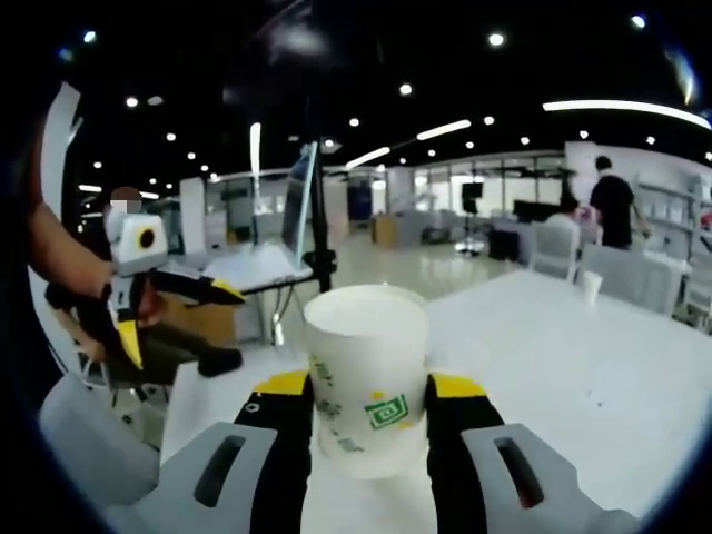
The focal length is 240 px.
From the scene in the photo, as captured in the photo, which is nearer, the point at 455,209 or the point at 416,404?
the point at 416,404

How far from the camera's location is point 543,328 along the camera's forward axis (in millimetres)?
430

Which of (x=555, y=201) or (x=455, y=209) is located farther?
(x=455, y=209)

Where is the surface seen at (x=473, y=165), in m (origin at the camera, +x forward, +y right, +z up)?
(5.044, 2.622, 2.623)

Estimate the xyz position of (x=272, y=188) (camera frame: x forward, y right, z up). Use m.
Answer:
(5.502, -2.490, 2.125)

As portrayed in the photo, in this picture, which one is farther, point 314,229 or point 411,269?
point 411,269

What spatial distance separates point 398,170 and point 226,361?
19.250 feet

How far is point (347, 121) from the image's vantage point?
3875 mm

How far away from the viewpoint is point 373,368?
81 millimetres

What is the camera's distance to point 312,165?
39.1 centimetres

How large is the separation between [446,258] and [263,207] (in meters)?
4.615

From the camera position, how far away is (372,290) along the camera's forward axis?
11.1 centimetres

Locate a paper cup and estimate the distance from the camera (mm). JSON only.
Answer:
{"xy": [367, 377], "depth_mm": 81}

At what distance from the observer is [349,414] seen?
0.277ft

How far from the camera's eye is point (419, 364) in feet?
0.296

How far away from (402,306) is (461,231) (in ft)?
19.089

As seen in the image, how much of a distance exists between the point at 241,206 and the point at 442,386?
6517 mm

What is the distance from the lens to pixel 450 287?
3003 mm
